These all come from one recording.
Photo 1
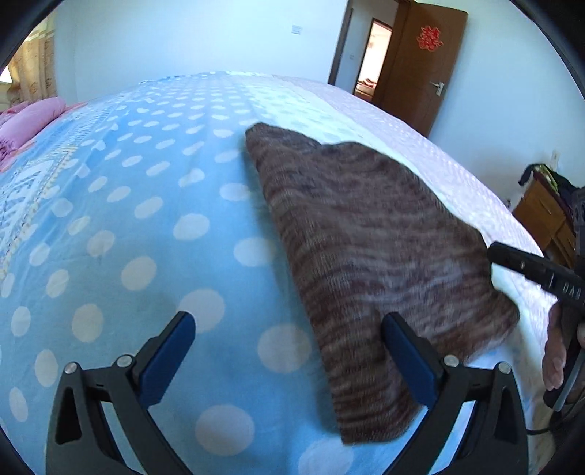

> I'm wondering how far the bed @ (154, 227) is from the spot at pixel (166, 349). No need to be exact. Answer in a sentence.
The 3D distance between the spot at pixel (166, 349) and the bed @ (154, 227) comes to 12cm.
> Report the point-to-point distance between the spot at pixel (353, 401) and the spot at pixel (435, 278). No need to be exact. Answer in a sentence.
The vector from the spot at pixel (353, 401) to the spot at pixel (435, 278) has a length of 11cm.
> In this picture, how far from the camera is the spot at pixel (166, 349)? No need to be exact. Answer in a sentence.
The z-distance from the camera to the spot at pixel (166, 349) is 7cm.
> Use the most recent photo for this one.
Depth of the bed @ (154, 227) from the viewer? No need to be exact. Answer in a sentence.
The estimated depth of the bed @ (154, 227) from the camera is 16cm.
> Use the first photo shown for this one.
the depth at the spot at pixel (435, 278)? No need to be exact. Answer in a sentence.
The distance from the camera to the spot at pixel (435, 278) is 14cm.
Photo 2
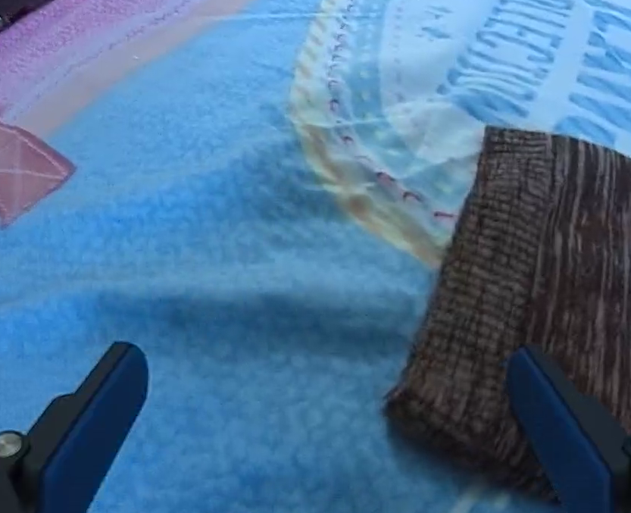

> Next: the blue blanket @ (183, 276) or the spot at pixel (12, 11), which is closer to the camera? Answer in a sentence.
The blue blanket @ (183, 276) and the spot at pixel (12, 11) differ in depth, and the closer of them is the blue blanket @ (183, 276).
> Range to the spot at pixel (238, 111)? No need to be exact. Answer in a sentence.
Relative to the camera, the spot at pixel (238, 111) sits at a depth of 20cm.
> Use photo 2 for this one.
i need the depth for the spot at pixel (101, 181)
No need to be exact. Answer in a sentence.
Measured from the camera, the spot at pixel (101, 181) is 19cm away.
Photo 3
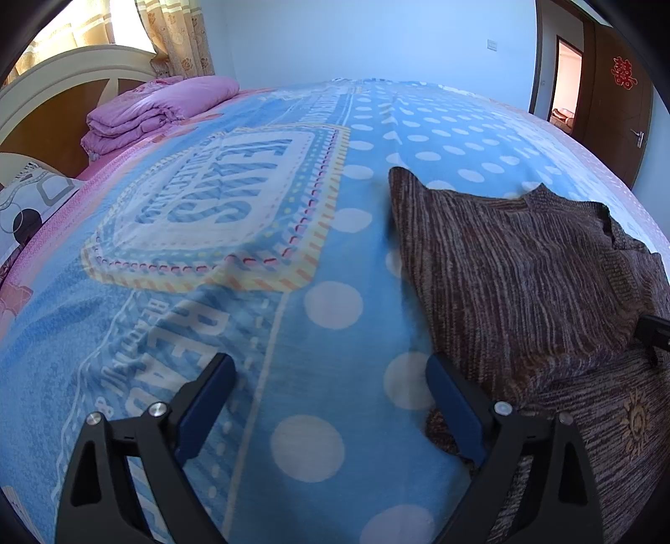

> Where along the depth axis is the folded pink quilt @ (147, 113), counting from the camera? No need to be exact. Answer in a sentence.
The range from the camera to the folded pink quilt @ (147, 113) is 49cm.
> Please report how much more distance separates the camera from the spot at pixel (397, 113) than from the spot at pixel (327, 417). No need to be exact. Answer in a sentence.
Compared with the spot at pixel (327, 417), the spot at pixel (397, 113) is farther from the lens by 28cm.
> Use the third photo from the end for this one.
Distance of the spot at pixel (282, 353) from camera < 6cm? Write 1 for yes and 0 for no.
0
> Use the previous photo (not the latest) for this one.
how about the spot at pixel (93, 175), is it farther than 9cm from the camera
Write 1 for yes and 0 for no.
1
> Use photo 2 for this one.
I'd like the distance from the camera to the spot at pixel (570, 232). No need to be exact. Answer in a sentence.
In camera coordinates, the spot at pixel (570, 232) has a depth of 14cm.
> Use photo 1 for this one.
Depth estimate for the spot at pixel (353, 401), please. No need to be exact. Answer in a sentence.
The distance between the lens and the spot at pixel (353, 401) is 8cm.
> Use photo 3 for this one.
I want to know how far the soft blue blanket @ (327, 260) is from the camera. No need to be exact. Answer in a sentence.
The distance between the camera and the soft blue blanket @ (327, 260) comes out to 15cm.
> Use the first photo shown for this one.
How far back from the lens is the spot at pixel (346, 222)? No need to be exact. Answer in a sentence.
The distance between the lens and the spot at pixel (346, 222) is 15cm.
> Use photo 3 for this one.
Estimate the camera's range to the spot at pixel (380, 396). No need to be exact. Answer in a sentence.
In camera coordinates, the spot at pixel (380, 396) has a depth of 10cm.
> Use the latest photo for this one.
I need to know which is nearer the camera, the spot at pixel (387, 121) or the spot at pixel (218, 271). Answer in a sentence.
Measured from the camera, the closer of the spot at pixel (387, 121) and the spot at pixel (218, 271) is the spot at pixel (218, 271).
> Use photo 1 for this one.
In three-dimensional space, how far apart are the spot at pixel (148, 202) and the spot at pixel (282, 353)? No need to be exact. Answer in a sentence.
The spot at pixel (148, 202) and the spot at pixel (282, 353) sit about 18cm from each other.
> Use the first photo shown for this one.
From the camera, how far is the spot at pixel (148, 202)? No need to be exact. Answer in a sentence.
The spot at pixel (148, 202) appears at a camera distance of 18cm.
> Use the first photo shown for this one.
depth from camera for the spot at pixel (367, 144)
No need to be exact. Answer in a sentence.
The distance from the camera to the spot at pixel (367, 144) is 35cm.
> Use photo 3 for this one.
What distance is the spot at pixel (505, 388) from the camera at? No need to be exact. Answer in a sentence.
The z-distance from the camera to the spot at pixel (505, 388) is 8cm.
